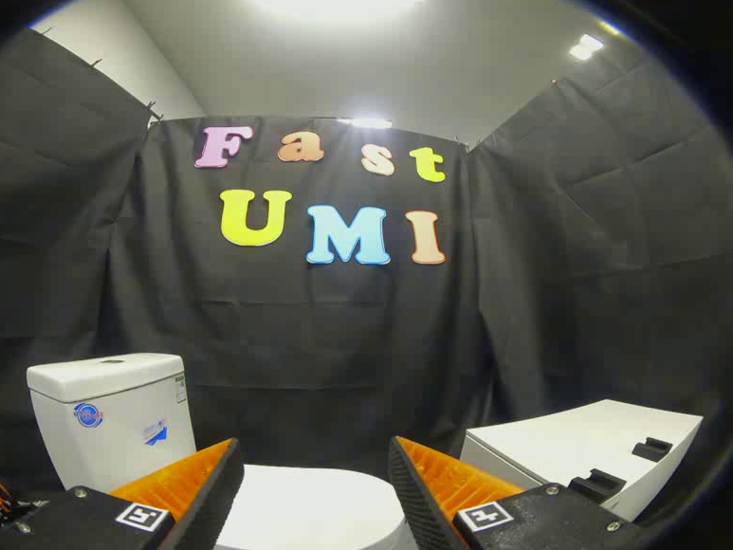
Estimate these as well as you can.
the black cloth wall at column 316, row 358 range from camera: 113.0cm.
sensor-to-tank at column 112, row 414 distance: 31.0cm.
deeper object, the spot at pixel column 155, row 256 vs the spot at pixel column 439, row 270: The spot at pixel column 439, row 270.
